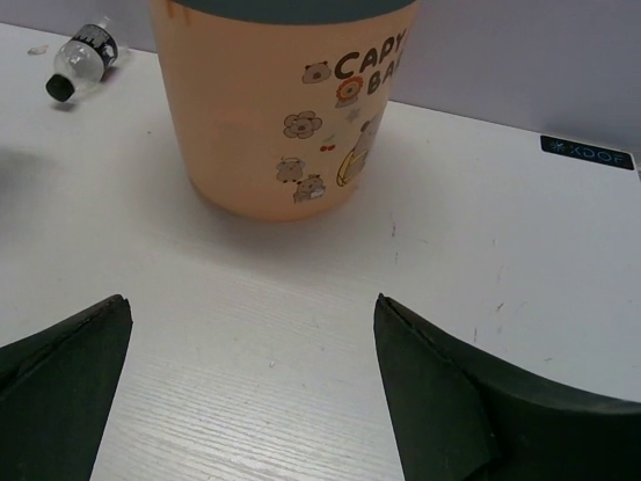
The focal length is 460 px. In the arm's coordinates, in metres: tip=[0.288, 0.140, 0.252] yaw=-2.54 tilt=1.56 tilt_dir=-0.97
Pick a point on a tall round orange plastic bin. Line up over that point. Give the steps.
Tall round orange plastic bin: at (278, 65)
Going straight down, the gripper lands at: (256, 479)
Gap right in the picture ≈ 0.011 m
Gap up in the picture ≈ 0.224 m
Picture right, in the arm's axes = (cos(yaw), sin(yaw)) = (cos(-2.54), sin(-2.54)) = (-0.824, -0.566)
Picture up, in the arm's axes = (-sin(yaw), cos(yaw)) = (0.566, -0.824)
Move = gap right · picture right + gap up · picture up = 0.011 · (-0.824, -0.566) + 0.224 · (0.566, -0.824) = (0.118, -0.191) m
Goal = tip + move = (0.288, 0.140) + (0.118, -0.191) = (0.406, -0.051) m
Length of the move = √(0.118² + (-0.191)²) = 0.225 m
Lined up already (within 0.02 m)? 0.225 ≥ 0.02, so no
